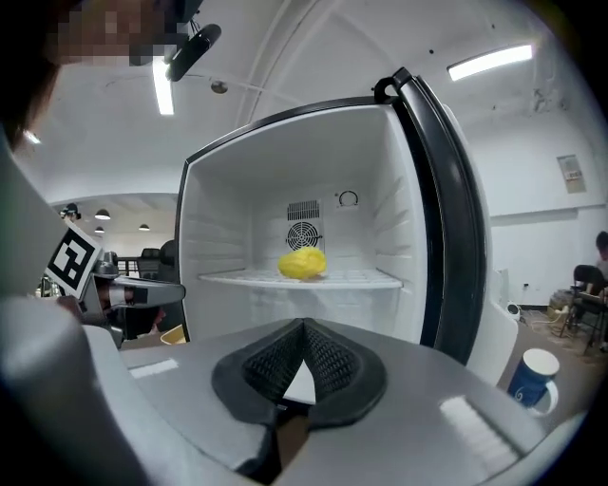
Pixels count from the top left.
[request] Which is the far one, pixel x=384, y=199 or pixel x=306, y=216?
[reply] pixel x=306, y=216
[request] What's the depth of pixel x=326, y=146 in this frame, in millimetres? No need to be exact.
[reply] 231 mm
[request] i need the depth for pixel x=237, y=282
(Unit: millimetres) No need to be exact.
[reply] 230 mm
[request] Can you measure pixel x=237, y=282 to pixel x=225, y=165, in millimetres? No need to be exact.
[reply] 241 mm
